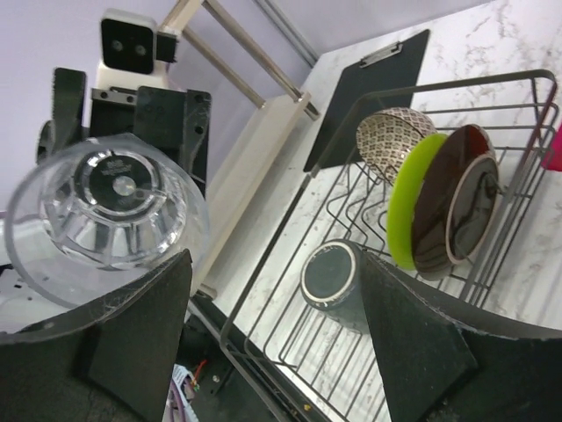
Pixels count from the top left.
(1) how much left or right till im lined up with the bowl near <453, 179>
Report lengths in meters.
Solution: 0.16 m right
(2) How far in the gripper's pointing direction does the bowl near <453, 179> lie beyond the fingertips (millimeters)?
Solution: 134 mm
